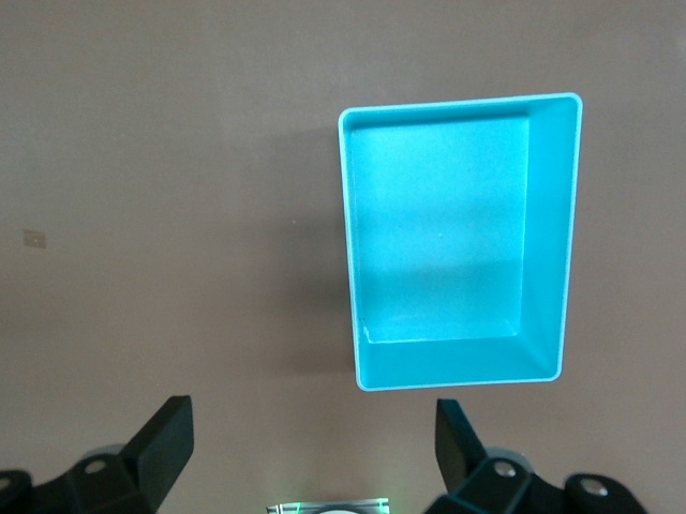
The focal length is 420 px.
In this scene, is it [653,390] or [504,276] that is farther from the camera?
[653,390]

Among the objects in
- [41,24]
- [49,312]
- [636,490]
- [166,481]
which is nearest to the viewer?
[166,481]

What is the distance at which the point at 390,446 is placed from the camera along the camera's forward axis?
633 mm

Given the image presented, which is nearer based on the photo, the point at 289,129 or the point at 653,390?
the point at 289,129

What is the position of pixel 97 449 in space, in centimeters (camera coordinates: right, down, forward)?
(-39.1, 30.0, 64.5)

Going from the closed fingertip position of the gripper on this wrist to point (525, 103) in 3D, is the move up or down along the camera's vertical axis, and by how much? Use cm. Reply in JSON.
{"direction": "up", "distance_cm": 22.4}

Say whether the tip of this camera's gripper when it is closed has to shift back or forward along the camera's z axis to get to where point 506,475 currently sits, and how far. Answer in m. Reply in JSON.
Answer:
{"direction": "back", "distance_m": 0.062}

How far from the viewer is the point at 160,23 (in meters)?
0.480

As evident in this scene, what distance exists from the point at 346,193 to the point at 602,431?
1.770ft

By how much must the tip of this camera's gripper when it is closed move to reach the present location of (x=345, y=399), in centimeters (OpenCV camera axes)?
(1.1, 14.9, 44.8)

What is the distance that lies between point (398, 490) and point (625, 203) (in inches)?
21.07

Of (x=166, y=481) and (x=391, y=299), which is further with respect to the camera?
(x=391, y=299)

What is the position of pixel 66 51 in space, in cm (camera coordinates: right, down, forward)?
(-33.3, -24.8, 49.1)

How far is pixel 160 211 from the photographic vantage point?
1.775 feet

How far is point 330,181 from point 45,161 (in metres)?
0.366

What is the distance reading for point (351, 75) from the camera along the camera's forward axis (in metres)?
0.492

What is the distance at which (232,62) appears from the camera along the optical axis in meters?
0.490

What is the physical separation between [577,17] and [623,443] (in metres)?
0.599

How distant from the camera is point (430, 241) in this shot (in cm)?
54.4

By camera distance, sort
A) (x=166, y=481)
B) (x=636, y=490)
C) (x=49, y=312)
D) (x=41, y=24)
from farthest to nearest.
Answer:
(x=636, y=490), (x=49, y=312), (x=41, y=24), (x=166, y=481)

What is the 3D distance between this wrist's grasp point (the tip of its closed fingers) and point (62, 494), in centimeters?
8.6

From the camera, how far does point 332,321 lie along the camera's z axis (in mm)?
578

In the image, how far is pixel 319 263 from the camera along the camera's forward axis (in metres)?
0.556

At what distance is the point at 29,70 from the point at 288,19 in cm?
32.1

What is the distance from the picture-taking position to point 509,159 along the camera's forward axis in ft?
1.682

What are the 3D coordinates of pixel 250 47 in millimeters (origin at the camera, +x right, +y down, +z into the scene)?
(-112, -249, 486)

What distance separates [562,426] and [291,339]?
1.399ft
